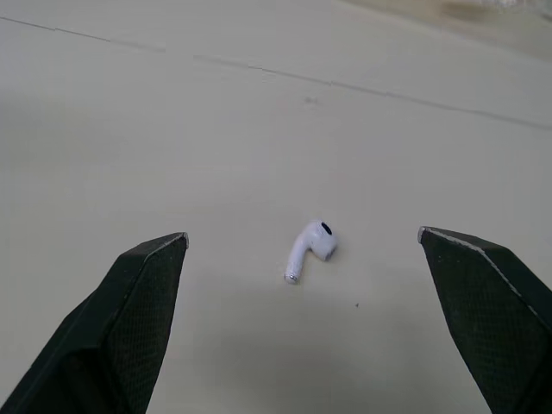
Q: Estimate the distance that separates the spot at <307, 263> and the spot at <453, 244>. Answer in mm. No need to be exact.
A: About 80 mm apart.
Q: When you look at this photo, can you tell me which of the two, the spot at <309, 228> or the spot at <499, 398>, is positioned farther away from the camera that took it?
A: The spot at <309, 228> is more distant.
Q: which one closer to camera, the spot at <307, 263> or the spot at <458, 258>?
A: The spot at <458, 258> is closer to the camera.
